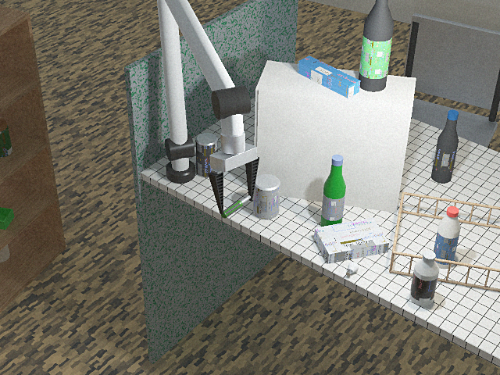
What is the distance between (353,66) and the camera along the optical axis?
15.846 ft

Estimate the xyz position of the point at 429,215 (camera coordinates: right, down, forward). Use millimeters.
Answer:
(507, 78, 2408)

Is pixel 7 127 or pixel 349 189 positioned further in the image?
pixel 7 127

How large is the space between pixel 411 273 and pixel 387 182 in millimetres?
287

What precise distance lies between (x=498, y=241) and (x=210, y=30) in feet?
3.414

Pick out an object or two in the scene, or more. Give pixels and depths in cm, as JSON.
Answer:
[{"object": "bottle", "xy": [446, 150], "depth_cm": 246.9}, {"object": "can", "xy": [266, 197], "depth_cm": 234.2}]

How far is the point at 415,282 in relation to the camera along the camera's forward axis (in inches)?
83.00

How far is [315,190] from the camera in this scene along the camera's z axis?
2.441 meters

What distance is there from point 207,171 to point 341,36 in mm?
2815

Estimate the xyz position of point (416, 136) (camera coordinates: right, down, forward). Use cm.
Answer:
(53.4, -16.5, 274.0)

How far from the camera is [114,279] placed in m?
3.428

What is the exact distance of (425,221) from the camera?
2.399 meters

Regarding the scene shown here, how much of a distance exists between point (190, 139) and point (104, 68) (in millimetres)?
2447

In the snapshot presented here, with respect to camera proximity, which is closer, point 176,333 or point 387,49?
point 387,49

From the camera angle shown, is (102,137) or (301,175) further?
(102,137)

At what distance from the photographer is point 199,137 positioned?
2.497 meters

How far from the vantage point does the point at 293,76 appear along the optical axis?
2345 mm

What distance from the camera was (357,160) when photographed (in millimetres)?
2349
